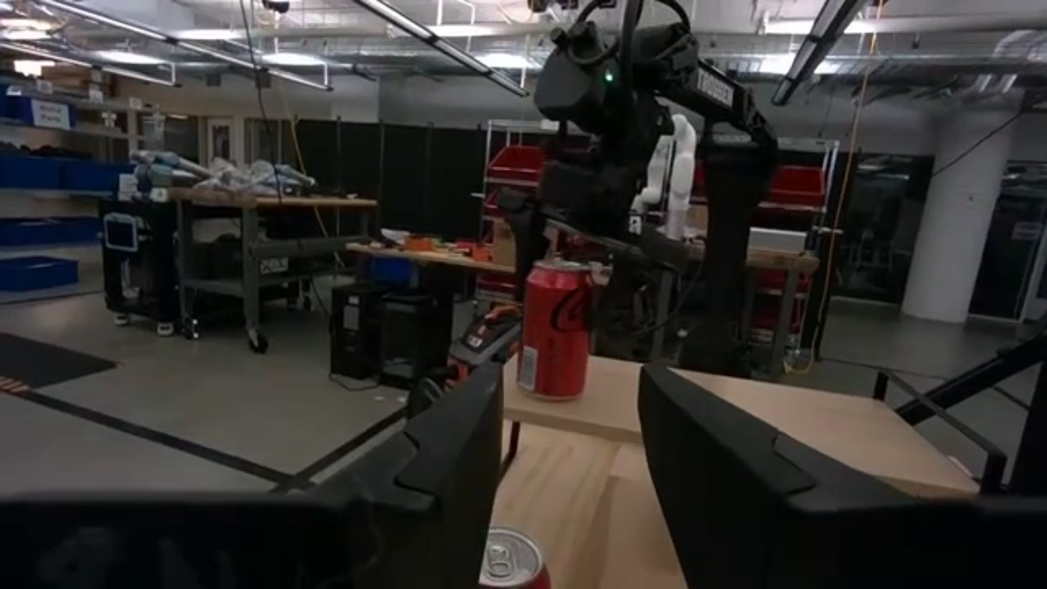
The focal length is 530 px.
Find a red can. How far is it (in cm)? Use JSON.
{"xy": [558, 300], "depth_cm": 47.0}
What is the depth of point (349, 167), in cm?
491.7
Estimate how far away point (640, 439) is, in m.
0.440
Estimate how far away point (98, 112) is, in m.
4.787
